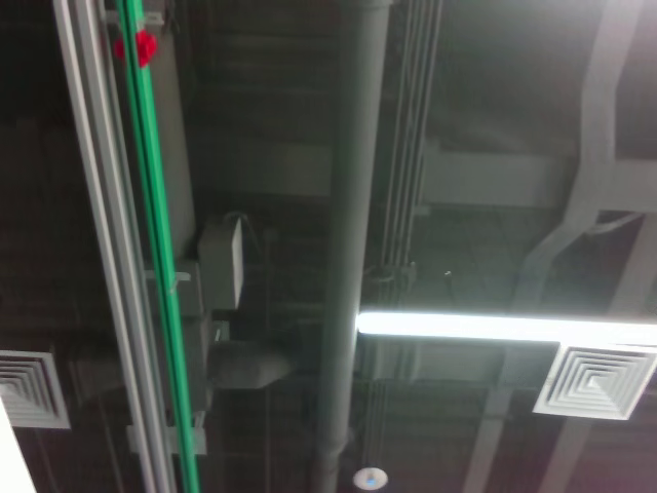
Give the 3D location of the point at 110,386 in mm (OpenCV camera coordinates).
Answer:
(-917, 592, 2725)

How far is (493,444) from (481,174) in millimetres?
1901

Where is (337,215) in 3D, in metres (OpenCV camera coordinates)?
(0.056, -0.132, 2.365)

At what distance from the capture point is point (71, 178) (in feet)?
8.364

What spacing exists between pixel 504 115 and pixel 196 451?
2032 mm

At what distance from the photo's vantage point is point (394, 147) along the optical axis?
8.103 feet

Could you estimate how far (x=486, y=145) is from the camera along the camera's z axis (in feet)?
8.172

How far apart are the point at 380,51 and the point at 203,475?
2.813 metres

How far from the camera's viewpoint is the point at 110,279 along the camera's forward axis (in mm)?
2189

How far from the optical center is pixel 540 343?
9.517ft

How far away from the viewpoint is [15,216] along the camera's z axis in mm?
2638

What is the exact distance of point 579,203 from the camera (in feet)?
8.665

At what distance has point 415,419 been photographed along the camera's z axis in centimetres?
359.5

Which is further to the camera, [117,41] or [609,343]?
[609,343]

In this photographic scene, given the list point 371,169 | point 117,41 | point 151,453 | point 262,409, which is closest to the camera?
point 117,41

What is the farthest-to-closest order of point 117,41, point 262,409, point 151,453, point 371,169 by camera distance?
point 262,409 → point 151,453 → point 371,169 → point 117,41

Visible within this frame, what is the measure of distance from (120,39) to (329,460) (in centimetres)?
235.5

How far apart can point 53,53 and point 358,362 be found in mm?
1809

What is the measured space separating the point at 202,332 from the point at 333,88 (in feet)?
3.710

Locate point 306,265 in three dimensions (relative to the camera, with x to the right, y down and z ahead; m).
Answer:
(-0.074, 0.072, 2.881)

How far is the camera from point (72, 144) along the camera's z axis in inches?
97.34

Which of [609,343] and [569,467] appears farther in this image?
[569,467]
